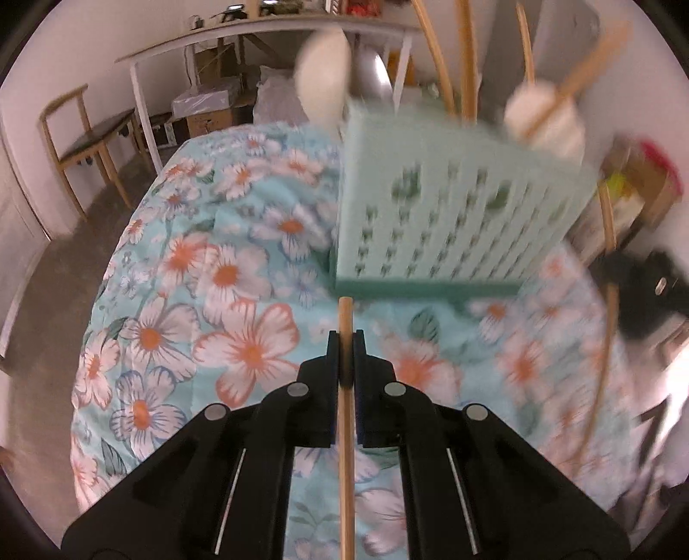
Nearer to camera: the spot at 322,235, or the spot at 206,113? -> spot at 322,235
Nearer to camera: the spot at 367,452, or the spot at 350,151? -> spot at 350,151
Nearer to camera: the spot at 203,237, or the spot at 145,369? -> spot at 145,369
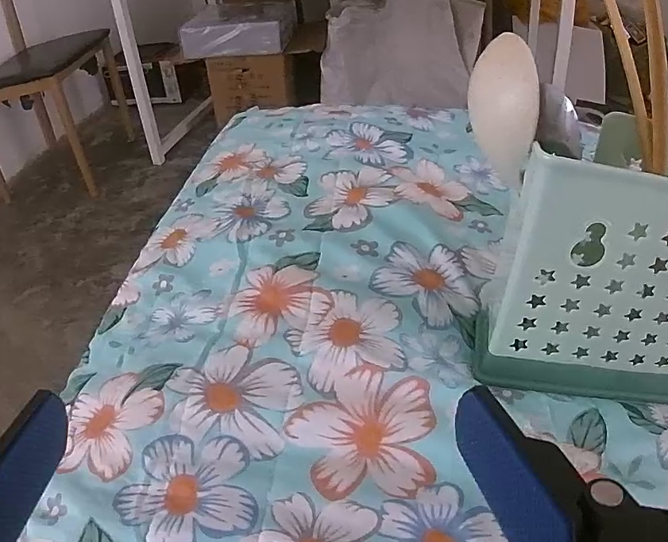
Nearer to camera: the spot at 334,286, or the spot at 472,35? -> spot at 334,286
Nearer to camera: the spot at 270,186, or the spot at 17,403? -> spot at 270,186
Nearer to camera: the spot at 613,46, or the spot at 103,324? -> spot at 103,324
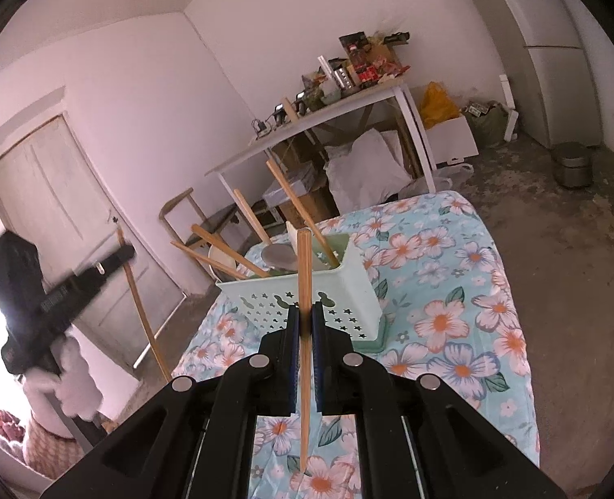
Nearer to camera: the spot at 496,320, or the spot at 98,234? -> spot at 496,320
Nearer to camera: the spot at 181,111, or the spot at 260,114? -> spot at 181,111
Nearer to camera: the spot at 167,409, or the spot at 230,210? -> spot at 167,409
